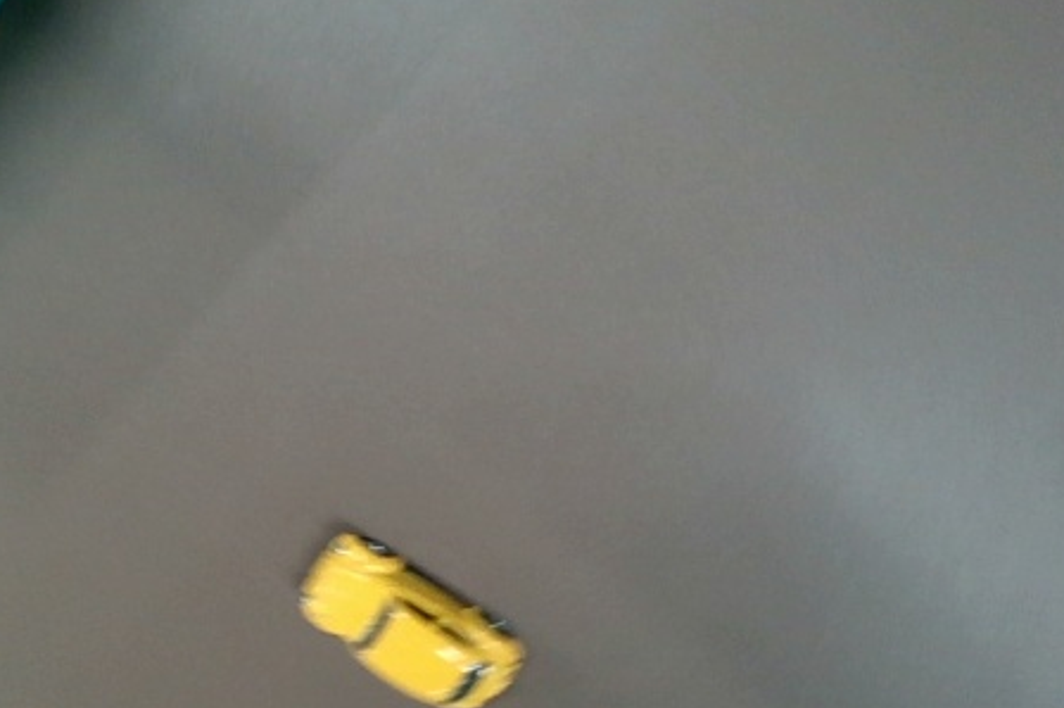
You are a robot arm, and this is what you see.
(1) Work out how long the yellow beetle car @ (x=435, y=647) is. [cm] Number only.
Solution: 11.0
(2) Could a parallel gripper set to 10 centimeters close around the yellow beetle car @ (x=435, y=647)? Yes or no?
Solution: Yes.
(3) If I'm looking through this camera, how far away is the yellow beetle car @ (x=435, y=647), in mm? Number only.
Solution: 420
